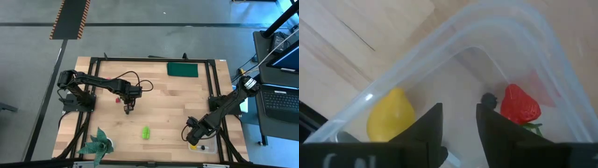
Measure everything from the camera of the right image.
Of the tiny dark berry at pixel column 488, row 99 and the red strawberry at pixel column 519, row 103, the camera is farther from the tiny dark berry.
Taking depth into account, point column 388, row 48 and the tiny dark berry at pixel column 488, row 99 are 104 mm apart.
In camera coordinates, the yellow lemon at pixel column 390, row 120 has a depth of 131 mm.
